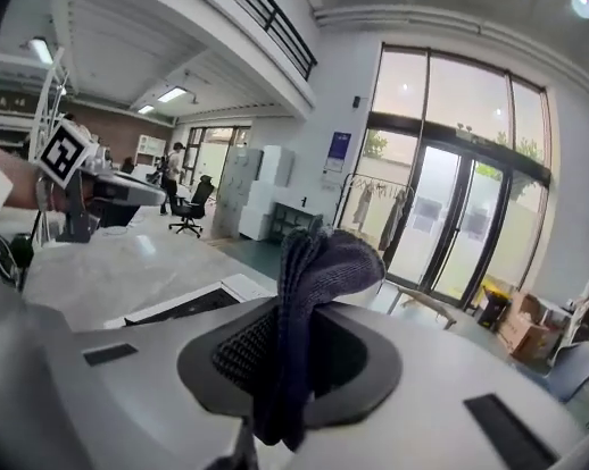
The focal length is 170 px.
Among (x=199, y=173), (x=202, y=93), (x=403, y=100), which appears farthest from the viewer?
(x=199, y=173)

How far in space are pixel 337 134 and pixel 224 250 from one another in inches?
98.35

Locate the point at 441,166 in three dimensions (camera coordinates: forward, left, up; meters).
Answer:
(2.012, -2.256, 0.990)

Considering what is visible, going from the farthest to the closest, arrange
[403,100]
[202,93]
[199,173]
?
[199,173], [202,93], [403,100]

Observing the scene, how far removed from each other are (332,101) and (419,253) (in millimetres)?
2906

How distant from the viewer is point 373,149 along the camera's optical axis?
2.470 meters

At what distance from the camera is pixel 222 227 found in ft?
10.998

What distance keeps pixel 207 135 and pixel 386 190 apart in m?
4.884

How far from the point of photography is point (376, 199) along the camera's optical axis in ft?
8.219

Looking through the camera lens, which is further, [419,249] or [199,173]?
[199,173]

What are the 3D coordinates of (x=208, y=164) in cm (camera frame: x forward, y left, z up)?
(420.1, 238.1, 191.7)

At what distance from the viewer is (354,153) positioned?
2400 millimetres

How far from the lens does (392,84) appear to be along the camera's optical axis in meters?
2.073

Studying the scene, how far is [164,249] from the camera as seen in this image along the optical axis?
560mm

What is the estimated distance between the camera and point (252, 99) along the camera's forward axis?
277.4cm

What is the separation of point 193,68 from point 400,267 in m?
4.617

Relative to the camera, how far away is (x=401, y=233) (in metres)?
2.418

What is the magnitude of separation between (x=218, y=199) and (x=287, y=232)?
5.344 feet

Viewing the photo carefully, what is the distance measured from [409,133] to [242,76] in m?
2.816

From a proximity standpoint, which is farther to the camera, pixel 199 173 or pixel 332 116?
pixel 199 173

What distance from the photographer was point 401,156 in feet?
7.508

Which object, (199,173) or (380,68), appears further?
(199,173)

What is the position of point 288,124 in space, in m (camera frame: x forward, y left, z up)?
(2.857, 0.121, 2.088)
